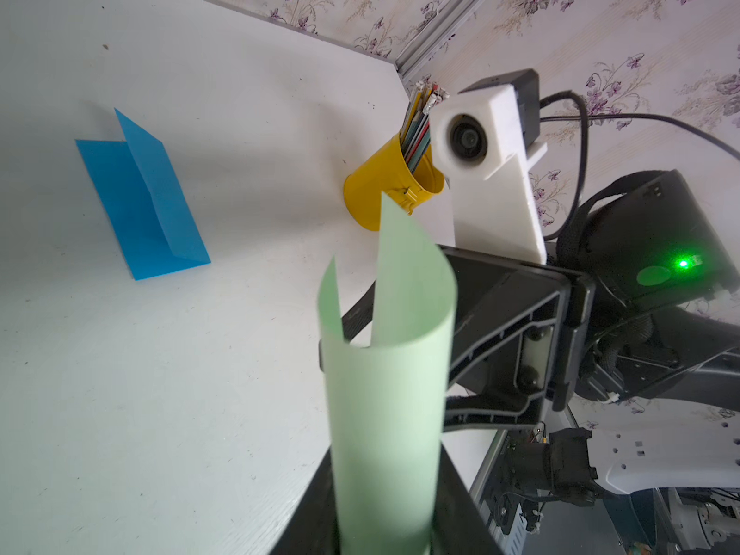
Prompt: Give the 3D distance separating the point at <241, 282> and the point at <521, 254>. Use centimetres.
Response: About 26.5 cm.

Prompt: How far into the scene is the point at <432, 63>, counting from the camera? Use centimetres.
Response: About 73.4 cm.

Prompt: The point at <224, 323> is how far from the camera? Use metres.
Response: About 0.297 m.

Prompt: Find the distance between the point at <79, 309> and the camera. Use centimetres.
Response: About 23.7 cm.

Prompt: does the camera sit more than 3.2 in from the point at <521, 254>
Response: Yes.

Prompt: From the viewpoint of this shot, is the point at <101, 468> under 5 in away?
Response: No.

